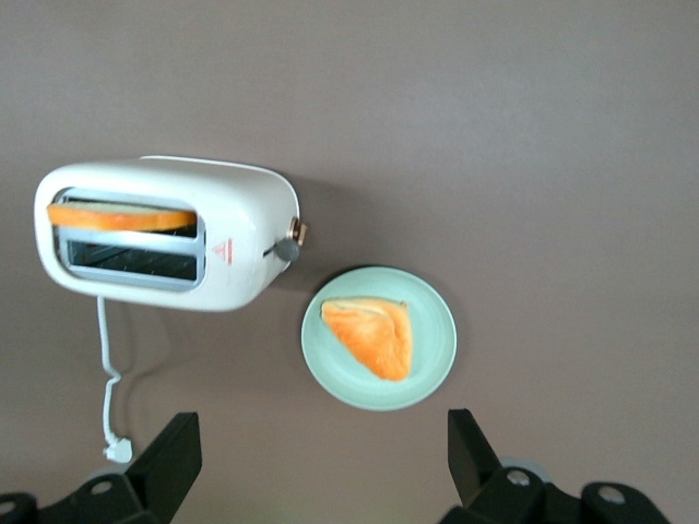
Q1. Give a pixel on the toaster button, and its distance along the optical axis in centimetres.
A1. (287, 251), 41.5 centimetres

